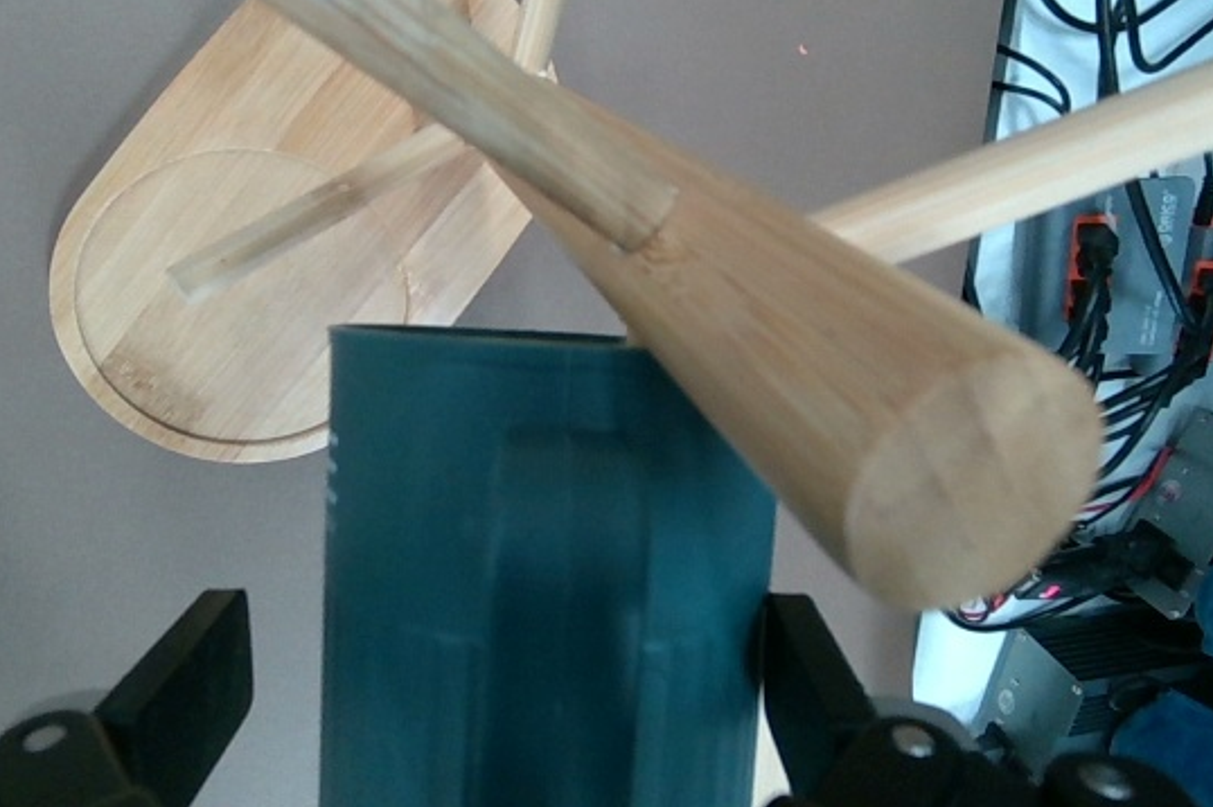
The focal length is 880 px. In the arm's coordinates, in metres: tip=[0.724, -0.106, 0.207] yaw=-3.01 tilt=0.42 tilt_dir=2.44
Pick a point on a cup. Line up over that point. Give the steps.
Cup: pixel (544, 600)
Where the gripper would land: (385, 286)
Offset right in the picture ≈ -0.003 m
Offset up in the picture ≈ 0.044 m, ignoring height (the point only appears below the landing spot because of the viewpoint)
Picture right, in the arm's axes = (cos(yaw), sin(yaw)) = (cos(-3.01), sin(-3.01)) = (-0.991, -0.131)
Picture up, in the arm's axes = (-sin(yaw), cos(yaw)) = (0.131, -0.991)
Move = offset right × picture right + offset up × picture up = -0.003 × (-0.991, -0.131) + 0.044 × (0.131, -0.991) = (0.009, -0.043) m
Target = tip + move = (0.724, -0.106) + (0.009, -0.043) = (0.733, -0.149) m
Distance to move = √(0.009² + (-0.043)²) = 0.044 m
Lined up before the move (within 0.02 m)? 0.044 ≥ 0.02, so no
